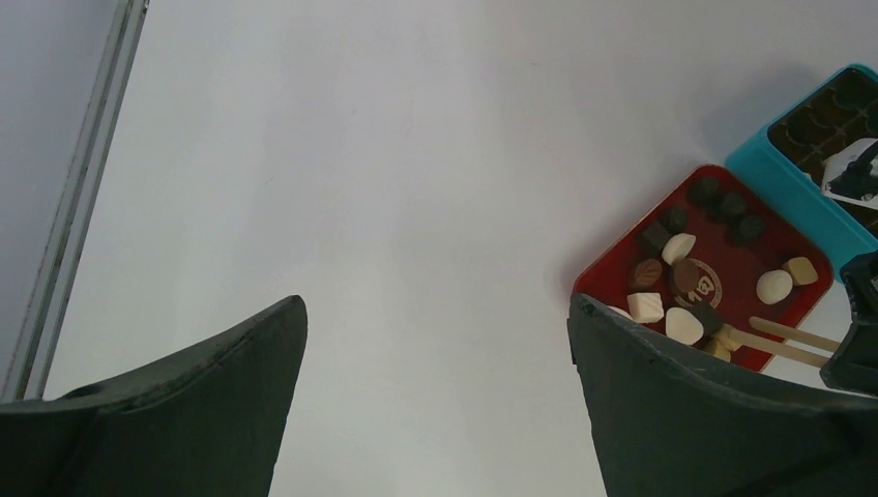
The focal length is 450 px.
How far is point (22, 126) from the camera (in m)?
0.410
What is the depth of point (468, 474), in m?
0.357
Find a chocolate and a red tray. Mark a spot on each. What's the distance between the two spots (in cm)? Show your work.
Chocolate: at (644, 276), depth ≈ 41.5 cm
Red tray: at (733, 264), depth ≈ 44.3 cm
Offset across the image ≈ 10.4 cm
Depth offset = 44.3 - 41.5 = 2.8 cm
Straight-line distance = √(offset across the image² + depth offset²) = √(10.4² + 2.8²) = 10.8 cm
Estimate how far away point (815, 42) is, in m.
0.563
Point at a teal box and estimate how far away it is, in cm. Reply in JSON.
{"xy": [830, 119], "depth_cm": 46.3}
